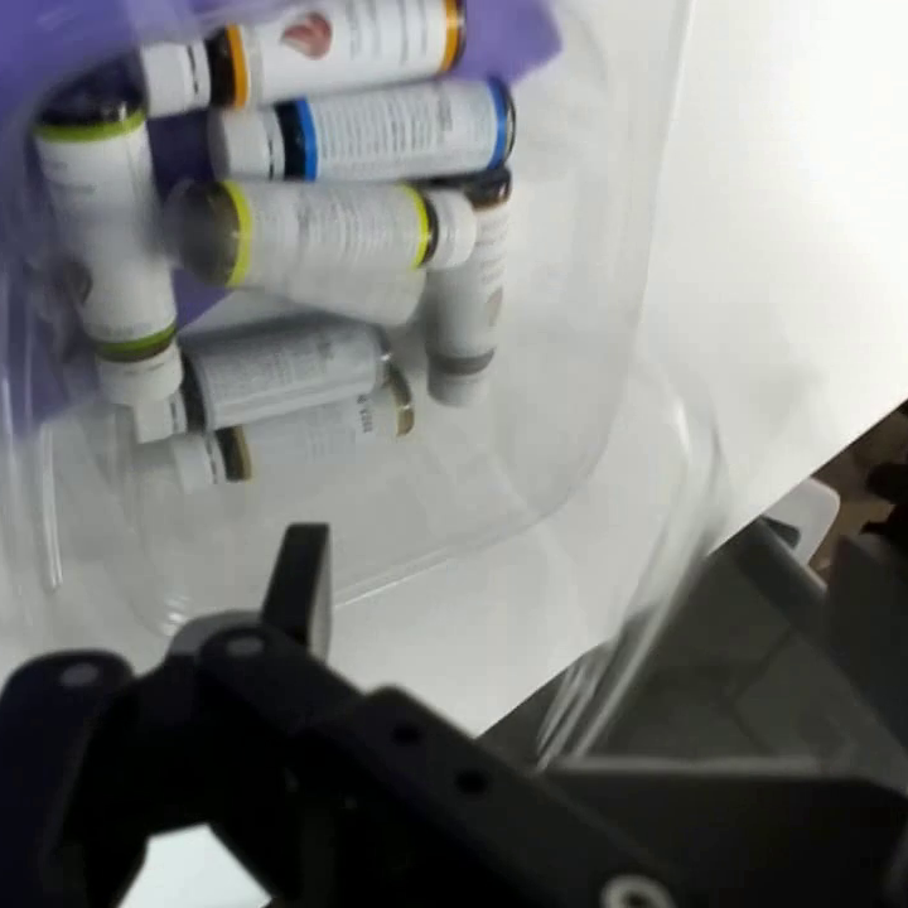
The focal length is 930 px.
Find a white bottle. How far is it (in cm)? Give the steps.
Position in the image: (436, 128)
Endpoints: (211, 153), (515, 120)
Span in pixels = √((515 - 211)² + (153 - 120)²) = 306 px
Real span ≈ 7.6 cm
Depth = focal length × real span / span in pixels = 930 × 7.6 / 306 = 23.1 cm
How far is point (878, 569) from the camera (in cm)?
14.4
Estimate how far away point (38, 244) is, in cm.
23.3
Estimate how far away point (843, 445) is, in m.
0.48
